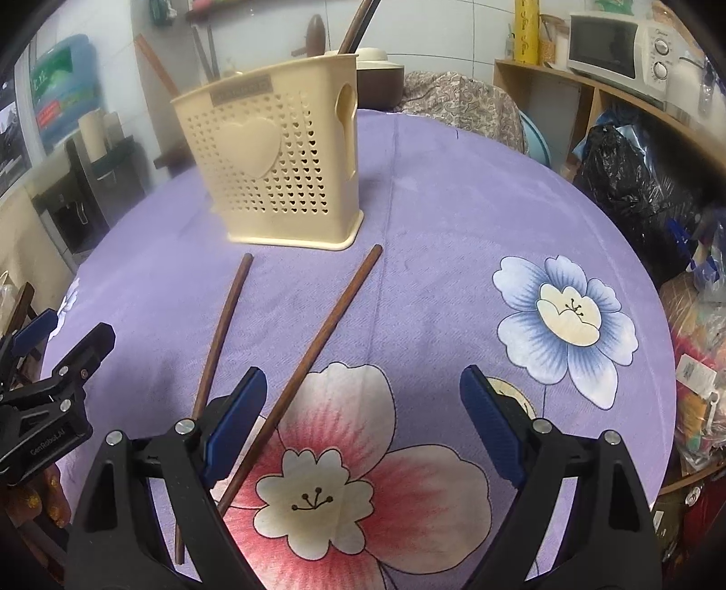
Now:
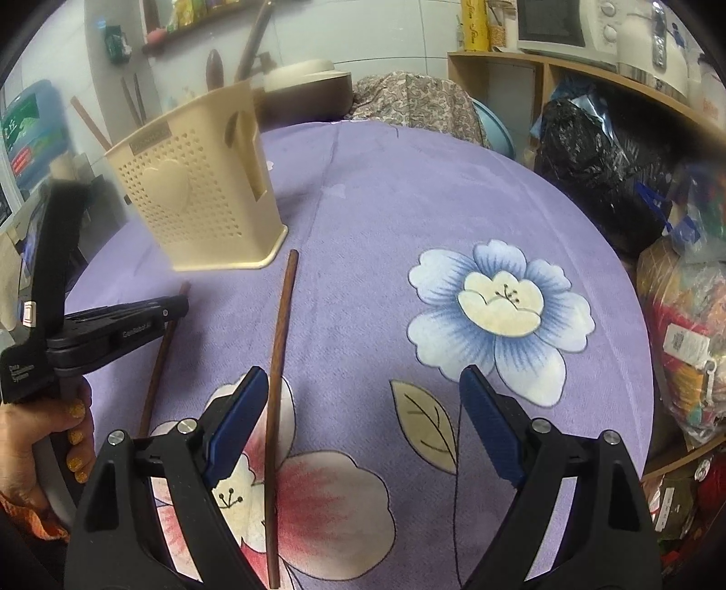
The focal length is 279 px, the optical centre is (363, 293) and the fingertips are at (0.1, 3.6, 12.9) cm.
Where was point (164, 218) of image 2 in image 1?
[233, 182]
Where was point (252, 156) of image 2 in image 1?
[350, 132]
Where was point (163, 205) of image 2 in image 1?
[237, 167]
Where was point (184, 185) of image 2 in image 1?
[273, 149]
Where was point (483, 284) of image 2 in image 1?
[555, 296]
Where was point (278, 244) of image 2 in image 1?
[356, 228]
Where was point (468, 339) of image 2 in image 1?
[547, 344]
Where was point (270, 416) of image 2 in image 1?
[368, 409]
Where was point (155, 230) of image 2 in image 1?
[217, 194]
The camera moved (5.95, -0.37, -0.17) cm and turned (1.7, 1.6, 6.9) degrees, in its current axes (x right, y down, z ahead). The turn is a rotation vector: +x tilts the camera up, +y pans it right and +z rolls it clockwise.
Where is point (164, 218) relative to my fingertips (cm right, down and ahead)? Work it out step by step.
Match in image 1: (233, 182)
Lens distortion: too large to triangulate
Depth ≈ 20.2 cm
Right of the camera ≈ -18.2 cm
Down from the camera ≈ -6.8 cm
From the fingertips = (right, down, depth) − fingertips = (-18.2, -6.8, 20.2) − (0.1, 3.6, 12.9) = (-18.3, -10.4, 7.3) cm
Would the fingertips close on that exact spot? no
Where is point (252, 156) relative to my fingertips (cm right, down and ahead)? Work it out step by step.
Match in image 1: (350, 132)
Lens distortion: too large to triangulate
Depth ≈ 19.1 cm
Right of the camera ≈ -8.8 cm
Down from the camera ≈ -10.9 cm
From the fingertips = (right, down, depth) − fingertips = (-8.8, -10.9, 19.1) − (0.1, 3.6, 12.9) = (-8.9, -14.5, 6.2) cm
Would the fingertips close on that exact spot? no
